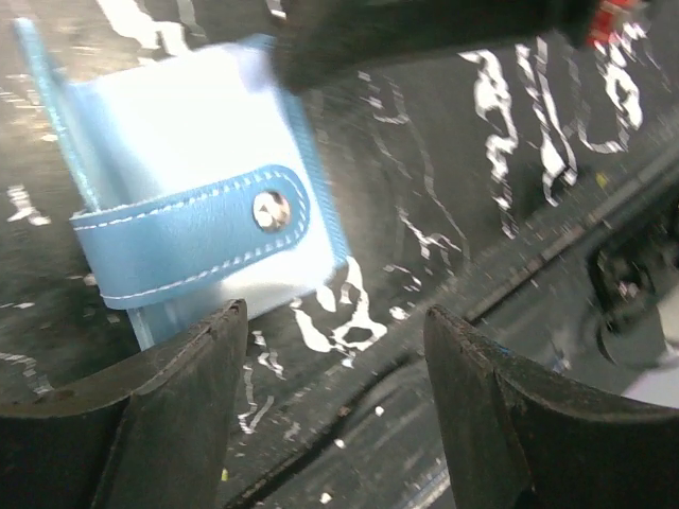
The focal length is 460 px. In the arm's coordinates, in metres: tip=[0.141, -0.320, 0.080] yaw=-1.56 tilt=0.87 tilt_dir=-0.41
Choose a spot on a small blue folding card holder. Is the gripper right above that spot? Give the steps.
Small blue folding card holder: pixel (207, 225)
Where the gripper would land: (278, 286)
Gap right in the image ≈ -0.034 m
Gap up in the image ≈ 0.028 m
Image right, in the arm's axes = (cos(yaw), sin(yaw)) = (cos(-1.56), sin(-1.56)) = (0.011, -1.000)
Image up, in the arm's axes = (-sin(yaw), cos(yaw)) = (1.000, 0.011)
Move = gap right × image right + gap up × image up = -0.034 × (0.011, -1.000) + 0.028 × (1.000, 0.011) = (0.028, 0.034) m
Goal = tip + move = (0.141, -0.320) + (0.028, 0.034) = (0.169, -0.286) m
Length of the move = √(0.028² + 0.034²) = 0.044 m
Lined up (within 0.02 m)? 0.044 ≥ 0.02, so no
